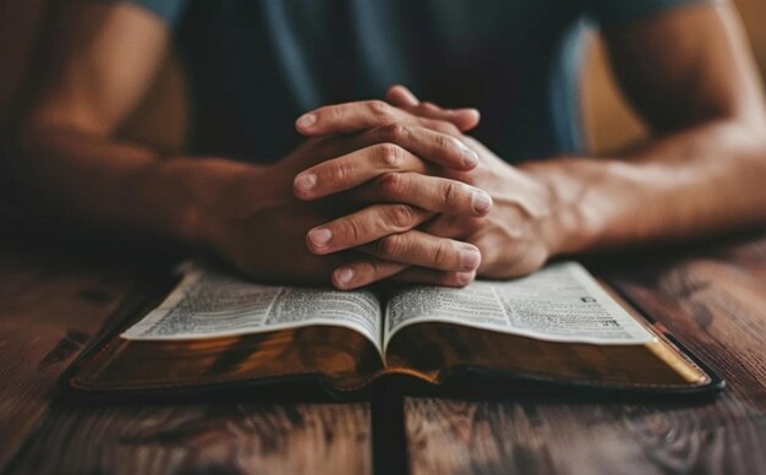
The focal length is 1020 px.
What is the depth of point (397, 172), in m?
0.56
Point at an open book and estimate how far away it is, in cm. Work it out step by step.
Position in the image: (388, 336)
Endpoints: (80, 370), (691, 360)
Apparent size = √((691 − 80)² + (370 − 360)²) = 611 px
Real size ≈ 28.4 cm
Distance from the camera = focal length × real size / apparent size = 1020 × 28.4 / 611 = 47.4 cm
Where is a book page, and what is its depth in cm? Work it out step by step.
Position in the image: (524, 309)
Endpoints: (389, 304), (651, 336)
Apparent size = √((651 − 389)² + (336 − 304)²) = 264 px
Real size ≈ 13.3 cm
Distance from the camera = focal length × real size / apparent size = 1020 × 13.3 / 264 = 51.4 cm
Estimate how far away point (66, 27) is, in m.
0.74
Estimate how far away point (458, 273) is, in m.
0.54
